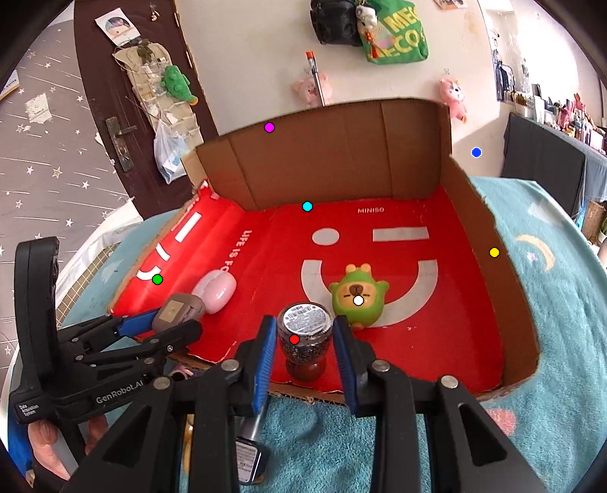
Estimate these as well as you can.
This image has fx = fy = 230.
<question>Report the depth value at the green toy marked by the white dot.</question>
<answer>About 0.161 meters.</answer>
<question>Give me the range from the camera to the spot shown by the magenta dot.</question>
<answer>About 0.266 meters.</answer>
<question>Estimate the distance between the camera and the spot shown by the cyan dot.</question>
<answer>About 0.336 meters.</answer>
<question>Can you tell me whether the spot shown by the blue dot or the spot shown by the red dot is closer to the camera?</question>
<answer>The spot shown by the red dot.</answer>
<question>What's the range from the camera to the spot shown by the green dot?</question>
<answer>About 0.255 meters.</answer>
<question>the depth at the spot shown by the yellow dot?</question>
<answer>About 0.121 meters.</answer>
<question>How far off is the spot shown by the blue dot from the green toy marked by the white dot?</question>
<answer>About 1.487 meters.</answer>
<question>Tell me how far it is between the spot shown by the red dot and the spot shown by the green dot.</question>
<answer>About 0.234 meters.</answer>
